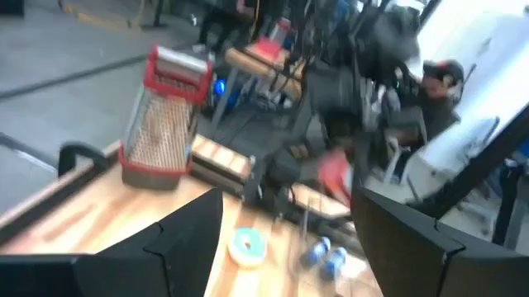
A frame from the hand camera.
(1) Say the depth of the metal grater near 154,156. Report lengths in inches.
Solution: 22.0 inches
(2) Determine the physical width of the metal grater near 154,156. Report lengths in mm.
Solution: 121 millimetres
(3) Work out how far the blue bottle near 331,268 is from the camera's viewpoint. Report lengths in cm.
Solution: 59.4 centimetres
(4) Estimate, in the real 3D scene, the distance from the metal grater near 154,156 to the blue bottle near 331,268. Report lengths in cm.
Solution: 45.6 centimetres
